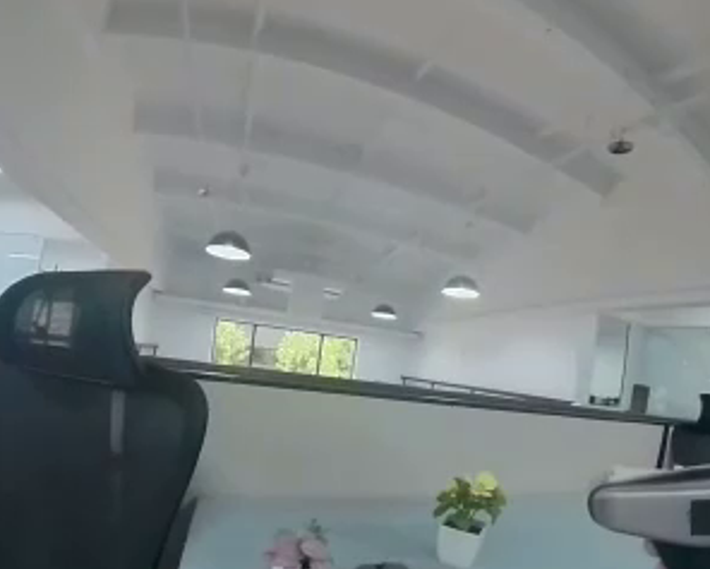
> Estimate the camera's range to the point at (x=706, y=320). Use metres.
3.463 metres
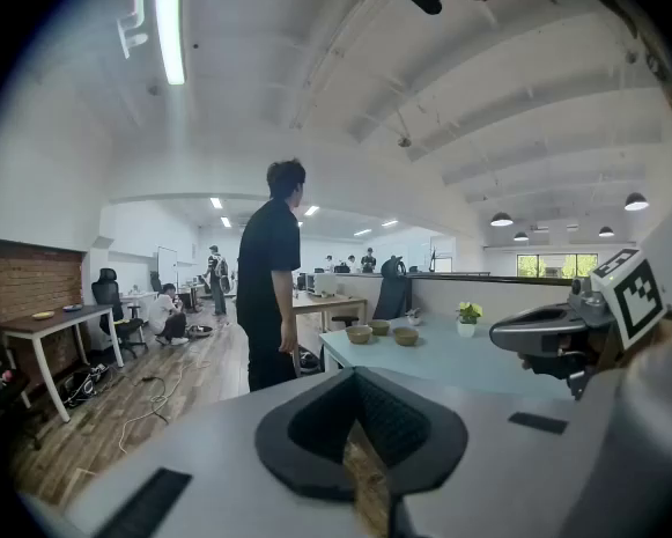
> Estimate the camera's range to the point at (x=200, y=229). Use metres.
5.334 metres
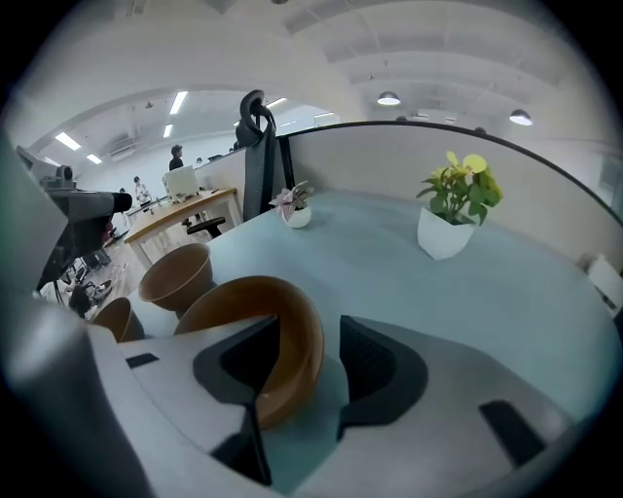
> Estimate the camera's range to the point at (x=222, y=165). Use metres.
0.954 metres
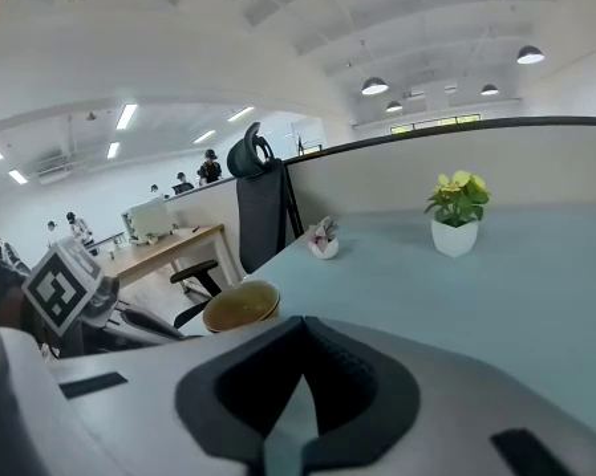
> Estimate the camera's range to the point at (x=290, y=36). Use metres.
2.807 metres
